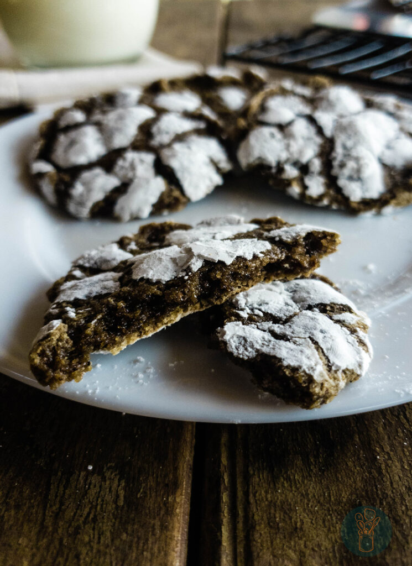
<question>Give me the range from the camera to the crinkle cookie at (163, 284).</question>
<answer>approx. 160 mm</answer>
<question>Figure out the length of the crinkle cookie at (163, 284).</question>
<answer>approx. 70 mm</answer>
